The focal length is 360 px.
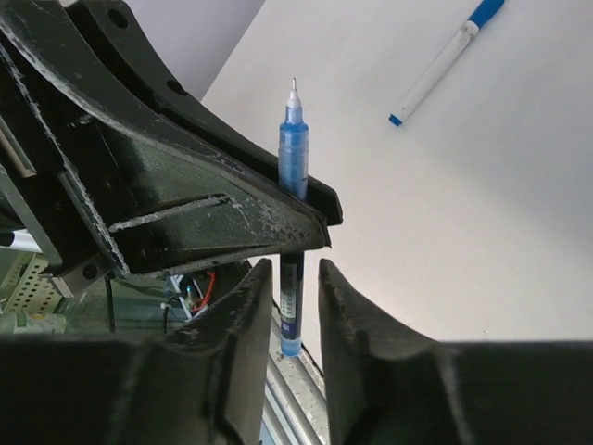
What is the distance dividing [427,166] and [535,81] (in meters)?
0.11

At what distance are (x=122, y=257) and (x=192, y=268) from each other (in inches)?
1.04

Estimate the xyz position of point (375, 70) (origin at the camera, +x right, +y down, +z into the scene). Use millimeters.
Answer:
(85, -170, 404)

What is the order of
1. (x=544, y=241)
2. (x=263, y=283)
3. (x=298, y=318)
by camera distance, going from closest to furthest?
(x=263, y=283) → (x=298, y=318) → (x=544, y=241)

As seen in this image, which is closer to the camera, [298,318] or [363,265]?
[298,318]

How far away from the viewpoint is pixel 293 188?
12.2 cm

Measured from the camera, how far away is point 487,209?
0.30 m

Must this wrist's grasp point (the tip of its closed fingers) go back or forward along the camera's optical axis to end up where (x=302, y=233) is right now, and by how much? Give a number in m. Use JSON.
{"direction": "back", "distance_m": 0.027}

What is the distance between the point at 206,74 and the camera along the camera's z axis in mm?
665

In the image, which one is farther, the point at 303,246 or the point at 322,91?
the point at 322,91

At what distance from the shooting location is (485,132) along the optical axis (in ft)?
1.03

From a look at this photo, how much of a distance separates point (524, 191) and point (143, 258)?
0.28 m

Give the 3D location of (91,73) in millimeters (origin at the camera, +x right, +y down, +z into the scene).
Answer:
(-68, -49, 117)

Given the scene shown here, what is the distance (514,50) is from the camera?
31.5cm

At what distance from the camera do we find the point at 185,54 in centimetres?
62.4

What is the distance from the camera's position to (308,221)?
0.12 metres

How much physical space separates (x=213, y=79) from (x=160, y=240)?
604 millimetres

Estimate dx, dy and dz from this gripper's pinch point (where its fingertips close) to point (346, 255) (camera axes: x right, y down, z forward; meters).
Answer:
(0.050, 0.017, 0.224)

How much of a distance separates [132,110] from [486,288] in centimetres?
28.0

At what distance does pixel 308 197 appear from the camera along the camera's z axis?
131mm

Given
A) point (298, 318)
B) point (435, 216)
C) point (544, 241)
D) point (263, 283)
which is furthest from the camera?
point (435, 216)

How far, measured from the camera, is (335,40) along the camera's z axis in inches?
17.84

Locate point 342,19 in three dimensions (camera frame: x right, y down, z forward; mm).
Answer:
(54, -255, 453)

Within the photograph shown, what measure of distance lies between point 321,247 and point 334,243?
0.26 meters

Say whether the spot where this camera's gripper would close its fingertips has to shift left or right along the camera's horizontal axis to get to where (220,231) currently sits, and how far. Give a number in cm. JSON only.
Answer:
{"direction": "left", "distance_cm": 2.7}

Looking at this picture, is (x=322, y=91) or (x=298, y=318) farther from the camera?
(x=322, y=91)

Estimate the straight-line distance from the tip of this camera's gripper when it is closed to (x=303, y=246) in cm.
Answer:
2.7
